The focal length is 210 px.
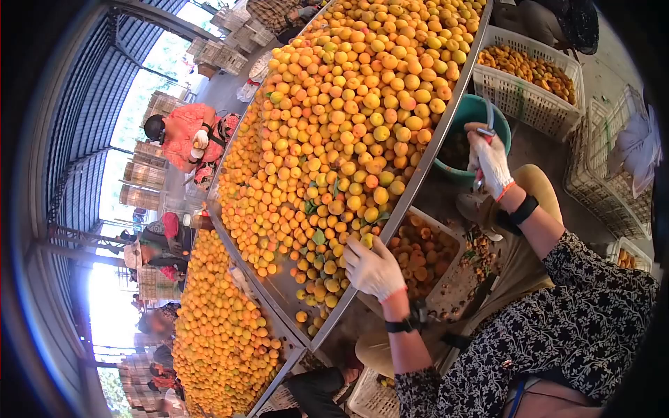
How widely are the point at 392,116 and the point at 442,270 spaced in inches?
17.81

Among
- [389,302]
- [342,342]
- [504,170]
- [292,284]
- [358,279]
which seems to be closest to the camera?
[504,170]

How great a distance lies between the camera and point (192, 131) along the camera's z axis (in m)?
1.05

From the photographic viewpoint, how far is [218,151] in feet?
3.98

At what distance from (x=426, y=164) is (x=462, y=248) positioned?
0.916ft

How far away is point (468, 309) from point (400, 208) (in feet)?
1.95

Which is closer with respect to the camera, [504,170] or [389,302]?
[504,170]

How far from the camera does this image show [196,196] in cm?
181.8

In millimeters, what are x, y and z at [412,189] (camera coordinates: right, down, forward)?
(154, -54, 465)

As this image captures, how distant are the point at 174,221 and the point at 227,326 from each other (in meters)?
0.88

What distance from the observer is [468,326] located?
1.257ft

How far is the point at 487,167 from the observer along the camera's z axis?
30.9 cm

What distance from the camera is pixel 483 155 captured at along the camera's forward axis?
0.31 m

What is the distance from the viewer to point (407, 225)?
0.66 metres

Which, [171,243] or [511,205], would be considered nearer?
[511,205]

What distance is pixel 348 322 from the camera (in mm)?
945

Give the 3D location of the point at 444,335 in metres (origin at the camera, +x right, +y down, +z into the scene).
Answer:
(0.261, 0.317, 0.446)

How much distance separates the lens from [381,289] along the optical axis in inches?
15.28

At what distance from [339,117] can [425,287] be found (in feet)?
1.79

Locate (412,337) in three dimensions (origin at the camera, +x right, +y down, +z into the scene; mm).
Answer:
(128, 232, 337)

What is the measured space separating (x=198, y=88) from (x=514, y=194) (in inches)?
241.93

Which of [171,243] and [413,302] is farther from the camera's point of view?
[171,243]

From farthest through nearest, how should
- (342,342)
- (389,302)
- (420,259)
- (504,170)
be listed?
(342,342), (420,259), (389,302), (504,170)
